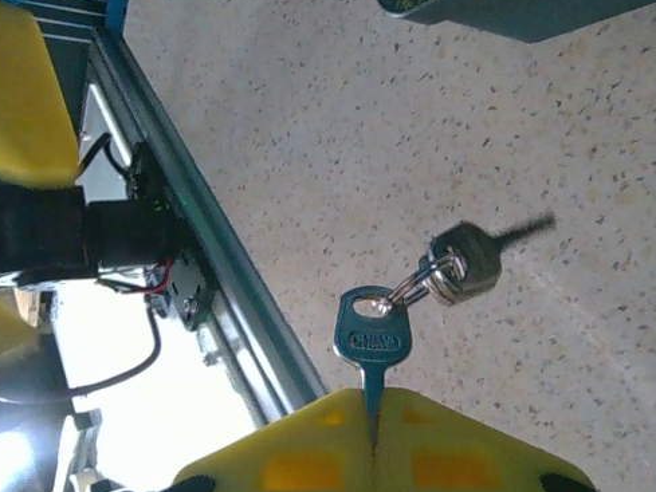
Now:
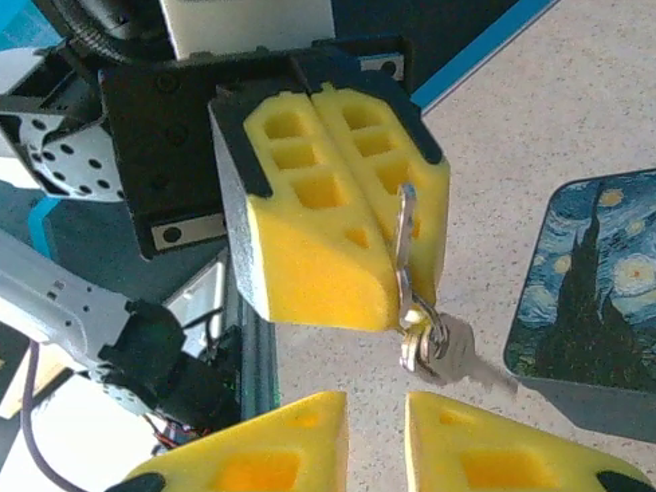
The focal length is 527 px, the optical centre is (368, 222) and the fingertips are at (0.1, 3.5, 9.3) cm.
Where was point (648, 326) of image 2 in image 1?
out of view
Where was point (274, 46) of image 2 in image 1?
out of view
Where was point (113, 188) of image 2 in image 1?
out of view
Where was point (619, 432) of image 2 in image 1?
[589, 16]
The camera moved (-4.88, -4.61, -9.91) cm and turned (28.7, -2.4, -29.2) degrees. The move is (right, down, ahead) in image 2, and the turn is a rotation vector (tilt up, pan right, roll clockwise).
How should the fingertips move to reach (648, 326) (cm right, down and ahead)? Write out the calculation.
Same point in image 1: out of view, so can't triangulate
Depth by eye ≈ 23.4 cm
Right of the camera ≈ 12.6 cm
Down from the camera ≈ 4.7 cm
From the fingertips = (right, down, depth) - fingertips = (12.6, 4.7, 23.4) - (0.1, 3.5, 9.3) = (12.5, 1.2, 14.1) cm
Would the fingertips close on that exact spot? no
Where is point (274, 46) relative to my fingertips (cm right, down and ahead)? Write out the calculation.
Same point in image 1: out of view, so can't triangulate
Depth by eye ≈ 16.7 cm
Right of the camera = (x - centre x) · depth / focal length = (274 - 368) · 16.7 / 527 = -3.0 cm
Down from the camera = (y - centre y) · depth / focal length = (46 - 222) · 16.7 / 527 = -5.6 cm
From the fingertips = (right, down, depth) - fingertips = (-3.0, -5.6, 16.7) - (0.1, 3.5, 9.3) = (-3.1, -9.1, 7.4) cm
Would the fingertips close on that exact spot? no
